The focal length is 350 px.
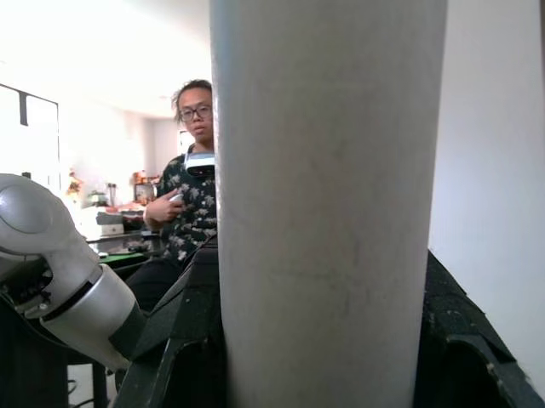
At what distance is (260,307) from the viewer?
0.056 metres

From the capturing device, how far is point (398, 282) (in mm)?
55

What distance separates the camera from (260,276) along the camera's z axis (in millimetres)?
55

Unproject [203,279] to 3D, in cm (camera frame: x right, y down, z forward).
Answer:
(-1.4, 1.6, 7.0)

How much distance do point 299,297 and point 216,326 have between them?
1.7 centimetres

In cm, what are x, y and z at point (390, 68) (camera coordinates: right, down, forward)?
(1.8, -2.1, 5.4)

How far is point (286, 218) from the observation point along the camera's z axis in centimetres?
5.3

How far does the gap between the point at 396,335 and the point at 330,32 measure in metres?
0.049

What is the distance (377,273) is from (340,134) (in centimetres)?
2.2

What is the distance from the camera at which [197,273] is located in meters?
0.071

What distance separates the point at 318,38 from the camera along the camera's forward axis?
0.053 metres

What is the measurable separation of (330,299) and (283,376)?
0.016 meters

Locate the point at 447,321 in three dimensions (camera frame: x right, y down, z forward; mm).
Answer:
(31, 22, 61)

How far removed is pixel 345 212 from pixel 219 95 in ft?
0.096

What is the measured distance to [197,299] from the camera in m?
0.065

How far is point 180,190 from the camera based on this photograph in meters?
1.056

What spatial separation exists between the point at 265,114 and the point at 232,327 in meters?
0.037

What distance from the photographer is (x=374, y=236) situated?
5.4 cm
